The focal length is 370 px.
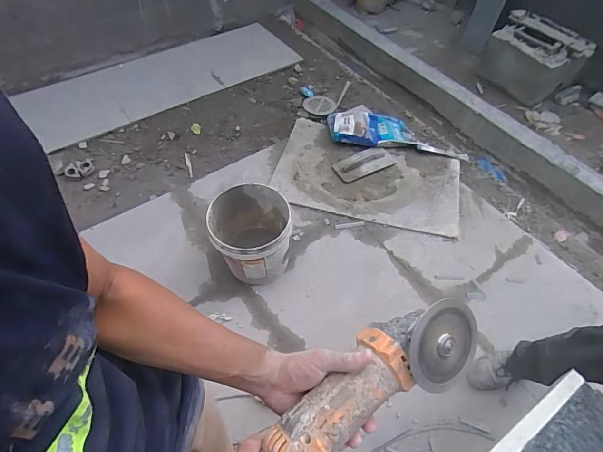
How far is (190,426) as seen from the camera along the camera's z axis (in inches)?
20.64

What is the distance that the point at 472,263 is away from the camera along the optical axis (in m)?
1.499

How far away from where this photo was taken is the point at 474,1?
2279mm

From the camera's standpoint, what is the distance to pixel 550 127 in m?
2.033

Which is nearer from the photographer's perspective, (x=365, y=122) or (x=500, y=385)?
(x=500, y=385)

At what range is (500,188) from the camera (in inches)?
69.10

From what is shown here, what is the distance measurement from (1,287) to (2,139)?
7.9cm

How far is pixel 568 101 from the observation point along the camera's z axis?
2.095 meters

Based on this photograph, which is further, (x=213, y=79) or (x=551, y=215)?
(x=213, y=79)

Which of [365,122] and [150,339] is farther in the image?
[365,122]

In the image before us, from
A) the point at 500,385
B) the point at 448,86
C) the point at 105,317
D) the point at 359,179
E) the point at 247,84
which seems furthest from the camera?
the point at 247,84

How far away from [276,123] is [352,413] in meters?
1.799

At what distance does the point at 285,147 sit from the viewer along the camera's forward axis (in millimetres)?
1892

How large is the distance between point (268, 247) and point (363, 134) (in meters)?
0.871

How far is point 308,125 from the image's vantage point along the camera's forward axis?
6.489 feet

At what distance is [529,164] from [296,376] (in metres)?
1.882

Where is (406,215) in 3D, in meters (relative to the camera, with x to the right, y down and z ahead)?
(0.459, -0.049, 1.615)

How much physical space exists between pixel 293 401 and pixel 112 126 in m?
2.132

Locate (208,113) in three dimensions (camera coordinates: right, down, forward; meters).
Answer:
(-0.522, -0.635, 2.102)

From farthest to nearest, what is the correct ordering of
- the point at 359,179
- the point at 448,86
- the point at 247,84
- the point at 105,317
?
the point at 247,84 > the point at 448,86 > the point at 359,179 > the point at 105,317

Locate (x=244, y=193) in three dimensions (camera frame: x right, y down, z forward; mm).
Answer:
(-214, -125, 1408)

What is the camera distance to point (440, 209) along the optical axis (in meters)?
1.614

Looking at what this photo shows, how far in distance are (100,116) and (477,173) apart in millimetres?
2054
